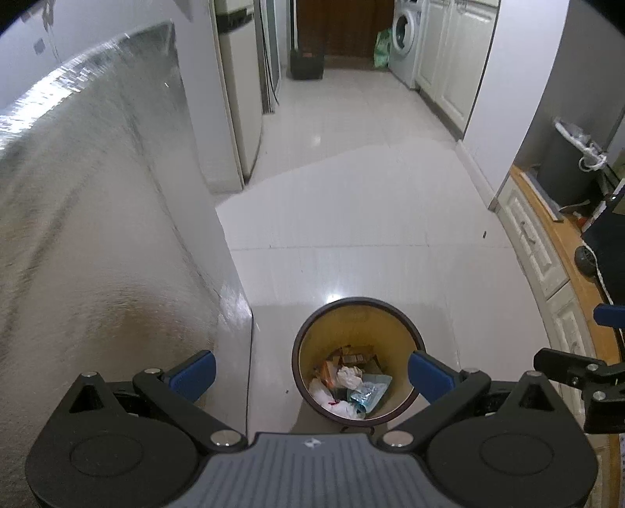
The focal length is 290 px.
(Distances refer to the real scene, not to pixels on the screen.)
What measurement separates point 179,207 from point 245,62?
93.4 centimetres

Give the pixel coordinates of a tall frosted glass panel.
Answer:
(97,215)

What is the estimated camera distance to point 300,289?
87.5 centimetres

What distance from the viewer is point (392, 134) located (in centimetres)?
135.6

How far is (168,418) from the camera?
68 mm

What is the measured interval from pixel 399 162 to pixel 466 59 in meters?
0.733

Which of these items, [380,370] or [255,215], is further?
[255,215]

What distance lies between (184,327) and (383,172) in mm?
1111

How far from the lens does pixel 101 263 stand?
0.166 metres

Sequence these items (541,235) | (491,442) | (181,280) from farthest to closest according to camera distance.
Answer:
(541,235) → (181,280) → (491,442)

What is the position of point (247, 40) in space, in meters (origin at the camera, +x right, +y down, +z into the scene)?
(-0.246, -0.951, 0.818)

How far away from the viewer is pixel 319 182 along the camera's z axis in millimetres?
1133

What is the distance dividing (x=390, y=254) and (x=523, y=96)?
827 millimetres

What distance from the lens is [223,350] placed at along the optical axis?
0.467 m

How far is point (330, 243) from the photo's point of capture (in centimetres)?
96.4

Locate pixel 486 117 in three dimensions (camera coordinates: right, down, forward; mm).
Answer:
(783, -743, 963)

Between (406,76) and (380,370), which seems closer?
(380,370)

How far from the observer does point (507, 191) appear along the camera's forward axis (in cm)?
93.0

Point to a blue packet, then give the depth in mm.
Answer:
(371, 392), 600 mm
